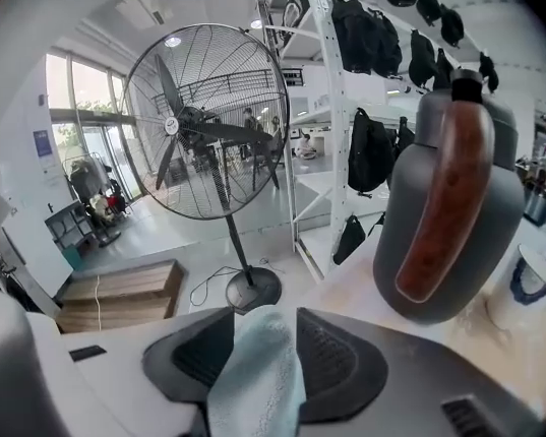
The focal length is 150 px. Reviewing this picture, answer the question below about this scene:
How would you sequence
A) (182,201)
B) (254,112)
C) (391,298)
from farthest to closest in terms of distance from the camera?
(182,201), (254,112), (391,298)

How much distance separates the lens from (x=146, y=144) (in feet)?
1.65

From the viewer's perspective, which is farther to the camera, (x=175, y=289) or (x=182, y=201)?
(x=175, y=289)

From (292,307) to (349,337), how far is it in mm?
137

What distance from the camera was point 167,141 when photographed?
50.0 cm

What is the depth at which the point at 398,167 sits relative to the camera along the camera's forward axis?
12.5 cm

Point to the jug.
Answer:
(447, 209)

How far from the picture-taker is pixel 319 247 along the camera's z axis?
112.1cm

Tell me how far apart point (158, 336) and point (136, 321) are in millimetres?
1363

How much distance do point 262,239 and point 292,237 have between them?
259 mm

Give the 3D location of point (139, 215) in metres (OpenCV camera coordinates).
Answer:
(-2.442, -0.097, 2.261)

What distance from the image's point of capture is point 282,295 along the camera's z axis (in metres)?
0.99

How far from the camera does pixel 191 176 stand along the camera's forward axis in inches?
23.75

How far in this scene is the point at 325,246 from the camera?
1119 mm

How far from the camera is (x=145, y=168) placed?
0.56 m

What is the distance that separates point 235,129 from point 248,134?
0.165ft

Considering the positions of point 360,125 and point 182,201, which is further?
point 182,201

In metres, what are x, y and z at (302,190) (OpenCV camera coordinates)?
(0.219, -0.208, 1.130)
